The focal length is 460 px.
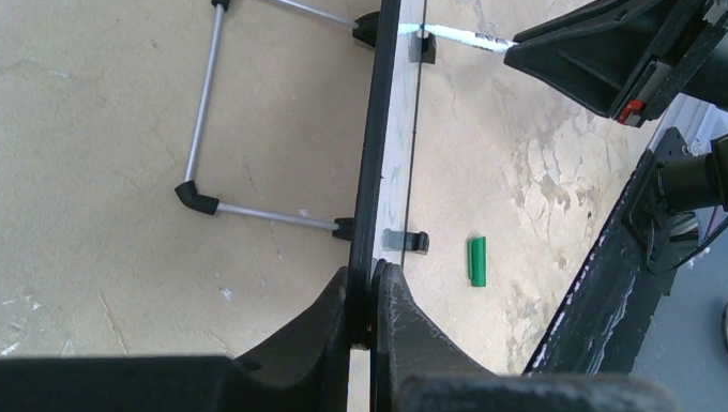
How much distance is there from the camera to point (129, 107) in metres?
0.271

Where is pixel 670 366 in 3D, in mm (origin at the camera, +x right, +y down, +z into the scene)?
(347, 182, 495)

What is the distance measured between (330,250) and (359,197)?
204 millimetres

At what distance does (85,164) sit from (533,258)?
0.356 m

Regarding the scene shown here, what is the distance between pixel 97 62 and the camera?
267 mm

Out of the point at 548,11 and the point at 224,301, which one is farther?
the point at 548,11

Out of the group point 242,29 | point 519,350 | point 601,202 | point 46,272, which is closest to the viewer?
point 46,272

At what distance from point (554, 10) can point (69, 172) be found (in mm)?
496

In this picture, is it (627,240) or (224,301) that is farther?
(627,240)

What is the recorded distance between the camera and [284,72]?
1.061ft

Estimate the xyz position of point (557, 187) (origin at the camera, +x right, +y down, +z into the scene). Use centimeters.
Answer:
(19.7, -1.9, 45.4)

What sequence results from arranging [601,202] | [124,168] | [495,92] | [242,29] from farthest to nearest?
[601,202] → [495,92] → [242,29] → [124,168]

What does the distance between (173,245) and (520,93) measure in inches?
13.72

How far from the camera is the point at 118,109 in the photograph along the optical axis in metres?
0.268

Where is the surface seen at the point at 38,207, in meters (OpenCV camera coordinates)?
(-0.164, 0.000, 0.242)

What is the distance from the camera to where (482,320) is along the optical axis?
376 millimetres

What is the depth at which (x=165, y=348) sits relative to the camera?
0.259 m

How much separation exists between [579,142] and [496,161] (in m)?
0.139

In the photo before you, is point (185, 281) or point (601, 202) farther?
point (601, 202)

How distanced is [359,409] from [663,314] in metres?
0.400

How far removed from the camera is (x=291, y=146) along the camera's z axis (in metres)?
0.317

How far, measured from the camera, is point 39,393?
0.035 m

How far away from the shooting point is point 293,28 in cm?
33.3
